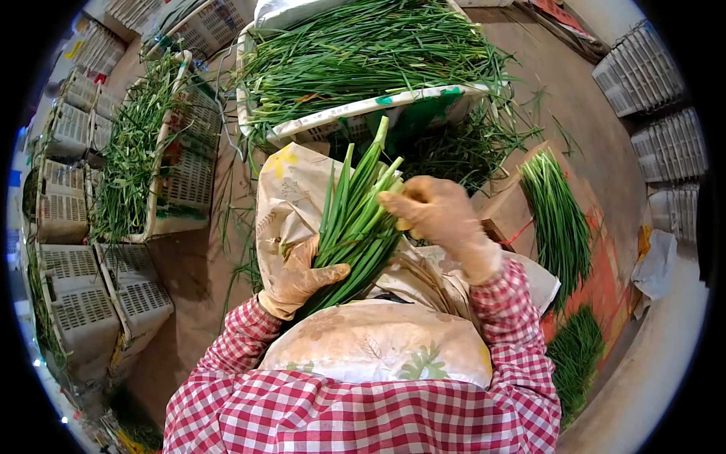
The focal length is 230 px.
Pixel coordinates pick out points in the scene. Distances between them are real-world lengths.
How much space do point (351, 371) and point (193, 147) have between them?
0.855 meters

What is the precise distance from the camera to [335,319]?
0.247 metres

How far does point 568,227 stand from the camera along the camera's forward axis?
0.425 metres

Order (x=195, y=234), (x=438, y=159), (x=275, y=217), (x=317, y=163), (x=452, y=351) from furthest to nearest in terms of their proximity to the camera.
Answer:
1. (x=195, y=234)
2. (x=438, y=159)
3. (x=317, y=163)
4. (x=275, y=217)
5. (x=452, y=351)

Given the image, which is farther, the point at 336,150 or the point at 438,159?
the point at 438,159

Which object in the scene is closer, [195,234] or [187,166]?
[187,166]

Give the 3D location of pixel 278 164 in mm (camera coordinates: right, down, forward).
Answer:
(-136, -106, 356)

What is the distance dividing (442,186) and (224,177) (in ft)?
2.832

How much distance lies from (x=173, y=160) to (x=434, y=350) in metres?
0.817

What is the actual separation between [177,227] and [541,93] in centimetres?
170.5

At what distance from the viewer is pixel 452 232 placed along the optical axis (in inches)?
8.74

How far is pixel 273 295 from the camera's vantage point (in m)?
0.287

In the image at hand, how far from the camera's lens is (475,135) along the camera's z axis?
731mm

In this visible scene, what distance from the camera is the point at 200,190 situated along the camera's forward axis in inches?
28.15

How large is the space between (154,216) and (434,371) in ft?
2.388

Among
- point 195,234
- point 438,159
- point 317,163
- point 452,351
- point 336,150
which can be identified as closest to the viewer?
point 452,351

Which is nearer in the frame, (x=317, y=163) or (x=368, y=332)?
(x=368, y=332)

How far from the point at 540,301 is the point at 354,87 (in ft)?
1.950

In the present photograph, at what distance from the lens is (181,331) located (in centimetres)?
82.6

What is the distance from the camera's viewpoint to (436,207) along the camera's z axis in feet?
0.754

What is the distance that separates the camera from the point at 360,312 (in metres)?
0.262

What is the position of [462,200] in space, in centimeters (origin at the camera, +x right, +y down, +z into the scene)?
(10.9, -3.0, 23.2)

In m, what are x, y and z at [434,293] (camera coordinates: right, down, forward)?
(0.121, 0.106, 0.357)
